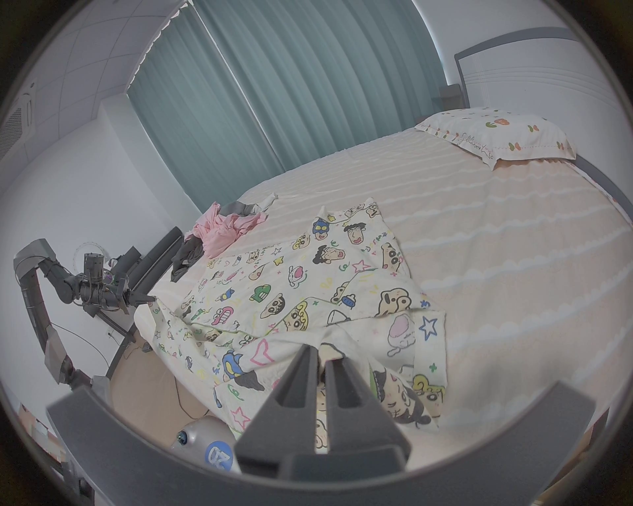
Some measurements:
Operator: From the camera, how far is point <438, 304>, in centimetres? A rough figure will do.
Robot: about 17 centimetres
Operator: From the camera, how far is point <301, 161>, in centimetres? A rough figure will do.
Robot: about 154 centimetres
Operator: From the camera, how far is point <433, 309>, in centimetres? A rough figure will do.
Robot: about 16 centimetres
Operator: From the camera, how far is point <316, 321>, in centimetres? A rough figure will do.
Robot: about 21 centimetres
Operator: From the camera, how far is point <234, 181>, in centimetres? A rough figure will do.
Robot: about 185 centimetres
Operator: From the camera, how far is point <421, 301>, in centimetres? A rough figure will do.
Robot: about 16 centimetres
